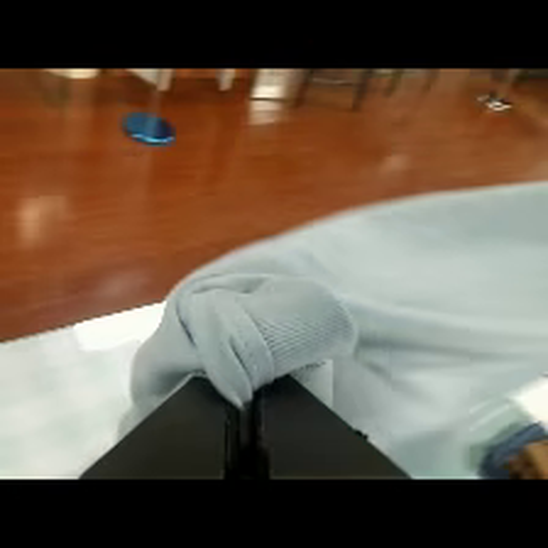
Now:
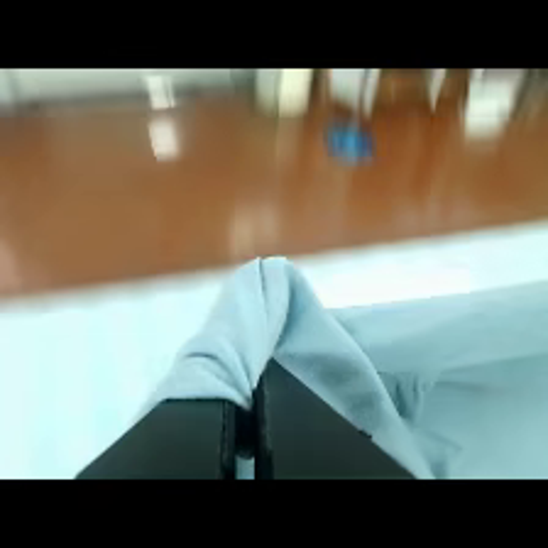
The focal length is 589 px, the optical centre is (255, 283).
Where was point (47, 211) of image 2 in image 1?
out of view
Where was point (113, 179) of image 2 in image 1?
out of view
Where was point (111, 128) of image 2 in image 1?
out of view
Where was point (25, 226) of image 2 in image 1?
out of view
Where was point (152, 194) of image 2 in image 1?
out of view
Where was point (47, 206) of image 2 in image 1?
out of view
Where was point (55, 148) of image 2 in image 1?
out of view
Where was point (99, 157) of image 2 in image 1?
out of view
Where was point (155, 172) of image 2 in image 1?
out of view
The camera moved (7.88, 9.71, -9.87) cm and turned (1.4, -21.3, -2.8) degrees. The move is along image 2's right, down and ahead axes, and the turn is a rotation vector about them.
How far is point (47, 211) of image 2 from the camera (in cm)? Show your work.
In image 1: out of view, so can't triangulate
Depth ≈ 104.6 cm
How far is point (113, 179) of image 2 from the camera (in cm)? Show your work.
In image 1: out of view, so can't triangulate
Depth ≈ 112.9 cm
